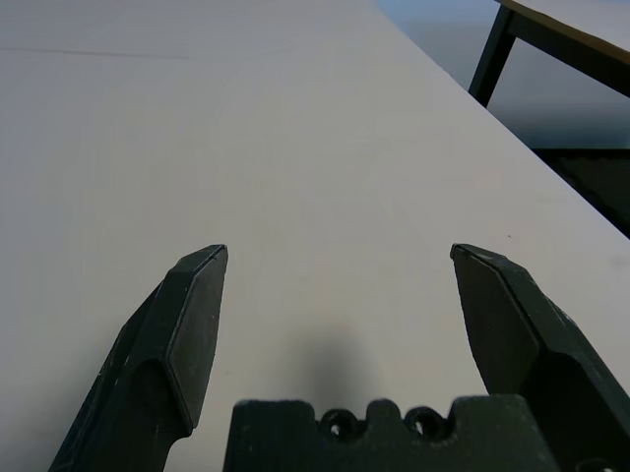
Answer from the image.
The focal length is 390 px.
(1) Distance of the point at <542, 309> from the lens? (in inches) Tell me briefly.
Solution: Somewhere near 3.4 inches.
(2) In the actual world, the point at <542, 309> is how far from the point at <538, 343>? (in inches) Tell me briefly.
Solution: Approximately 0.4 inches.
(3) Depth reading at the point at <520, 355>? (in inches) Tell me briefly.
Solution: I'd say 3.3 inches.
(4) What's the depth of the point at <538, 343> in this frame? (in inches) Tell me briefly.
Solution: The depth is 3.1 inches.
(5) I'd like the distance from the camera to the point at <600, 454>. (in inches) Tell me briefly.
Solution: 2.7 inches, roughly.
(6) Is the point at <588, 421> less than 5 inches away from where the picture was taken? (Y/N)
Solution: Y
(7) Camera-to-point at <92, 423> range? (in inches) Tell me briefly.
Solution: Its depth is about 2.7 inches.
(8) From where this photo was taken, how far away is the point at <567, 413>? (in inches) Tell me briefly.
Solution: It's 3.0 inches away.
